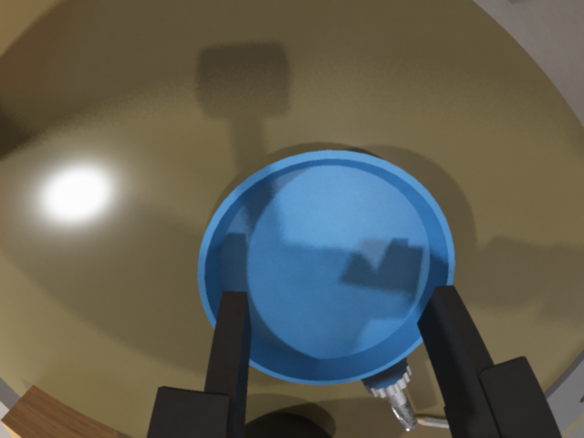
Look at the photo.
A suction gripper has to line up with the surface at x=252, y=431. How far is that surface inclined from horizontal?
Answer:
Around 71°
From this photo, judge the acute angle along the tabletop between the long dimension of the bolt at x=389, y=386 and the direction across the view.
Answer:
Around 63°
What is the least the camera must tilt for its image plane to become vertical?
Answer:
Around 76°
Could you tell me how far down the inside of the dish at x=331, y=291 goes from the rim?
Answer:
Around 15 mm
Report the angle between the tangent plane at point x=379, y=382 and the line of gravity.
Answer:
Around 0°
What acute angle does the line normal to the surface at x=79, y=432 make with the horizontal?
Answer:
Around 0°
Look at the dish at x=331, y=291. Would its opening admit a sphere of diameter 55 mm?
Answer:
Yes
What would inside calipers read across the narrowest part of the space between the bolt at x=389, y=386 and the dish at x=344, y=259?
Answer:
Around 5 mm
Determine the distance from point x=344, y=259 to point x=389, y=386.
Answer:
Around 74 mm
